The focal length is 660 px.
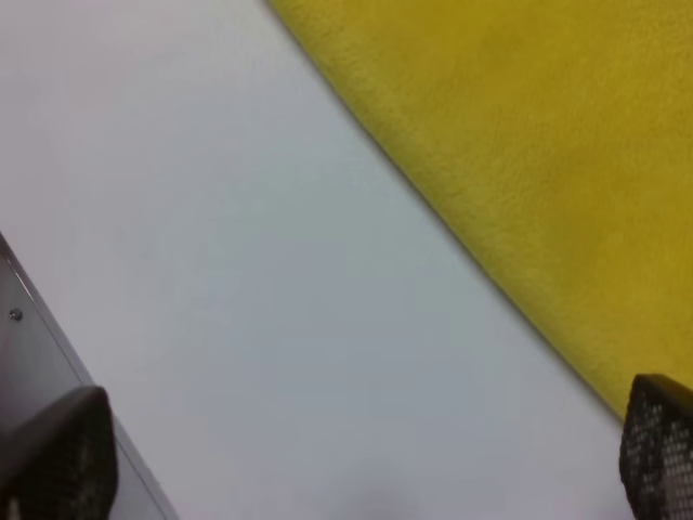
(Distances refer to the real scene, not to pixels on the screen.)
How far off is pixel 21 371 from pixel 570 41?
244 millimetres

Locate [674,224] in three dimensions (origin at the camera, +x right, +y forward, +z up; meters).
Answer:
(0.106, 0.218, 0.012)

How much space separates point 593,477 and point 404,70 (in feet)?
0.514

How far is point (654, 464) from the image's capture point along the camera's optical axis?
10.1 cm

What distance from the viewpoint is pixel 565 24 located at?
217 mm

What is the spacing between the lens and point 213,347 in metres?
0.255

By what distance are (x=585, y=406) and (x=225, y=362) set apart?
0.133 meters

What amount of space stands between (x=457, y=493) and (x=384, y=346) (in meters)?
0.060

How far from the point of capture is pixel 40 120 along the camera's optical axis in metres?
0.261

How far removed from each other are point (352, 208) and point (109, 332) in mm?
109

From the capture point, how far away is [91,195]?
0.853 ft

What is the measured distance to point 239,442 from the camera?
10.11 inches

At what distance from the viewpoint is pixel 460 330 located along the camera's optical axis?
0.782ft

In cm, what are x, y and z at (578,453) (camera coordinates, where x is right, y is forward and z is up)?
(8.1, 23.5, -6.8)

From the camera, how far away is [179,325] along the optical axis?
25.7 cm

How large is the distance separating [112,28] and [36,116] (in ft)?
0.152

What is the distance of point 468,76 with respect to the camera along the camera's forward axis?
0.735 feet

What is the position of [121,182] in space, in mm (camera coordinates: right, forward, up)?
(-88, 257, 30)
